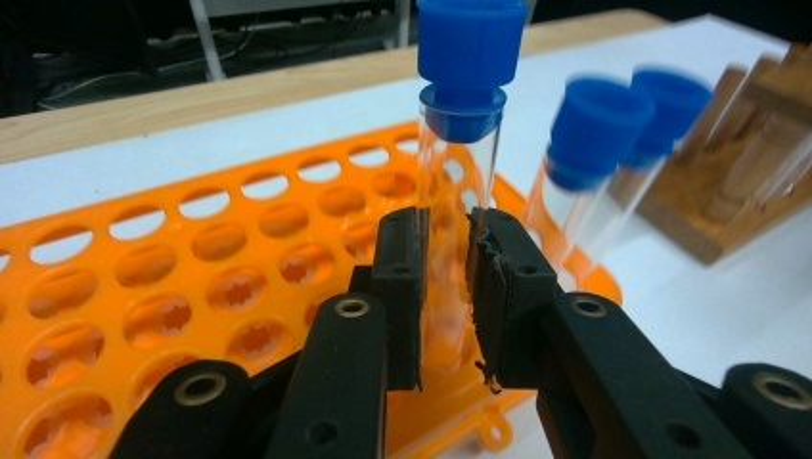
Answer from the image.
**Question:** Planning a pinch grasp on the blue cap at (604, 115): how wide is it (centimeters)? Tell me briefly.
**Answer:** Close to 1.5 cm.

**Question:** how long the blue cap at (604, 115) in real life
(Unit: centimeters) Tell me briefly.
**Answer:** It measures roughly 2.1 cm.

